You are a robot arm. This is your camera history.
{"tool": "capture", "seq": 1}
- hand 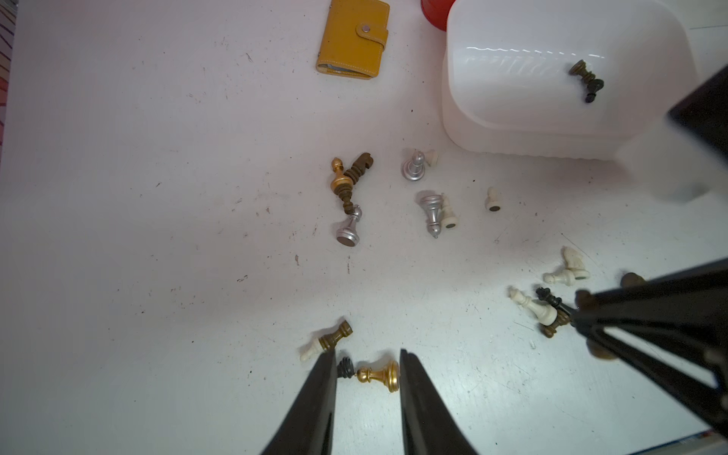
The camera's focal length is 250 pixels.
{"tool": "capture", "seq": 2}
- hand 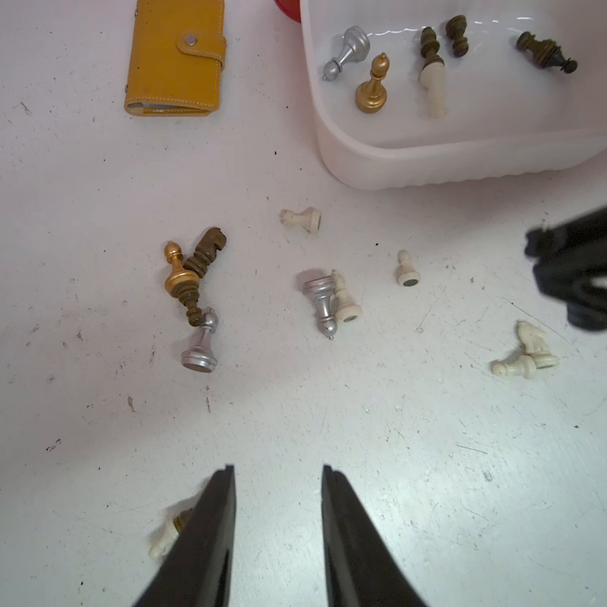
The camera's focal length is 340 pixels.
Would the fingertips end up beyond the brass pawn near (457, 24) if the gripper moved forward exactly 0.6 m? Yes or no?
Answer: Yes.
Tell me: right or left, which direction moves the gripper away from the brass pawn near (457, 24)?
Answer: left
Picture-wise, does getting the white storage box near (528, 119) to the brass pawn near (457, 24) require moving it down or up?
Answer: up
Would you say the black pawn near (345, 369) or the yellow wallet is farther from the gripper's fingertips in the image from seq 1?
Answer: yellow wallet
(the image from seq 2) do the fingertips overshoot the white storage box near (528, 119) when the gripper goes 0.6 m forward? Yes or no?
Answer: Yes.
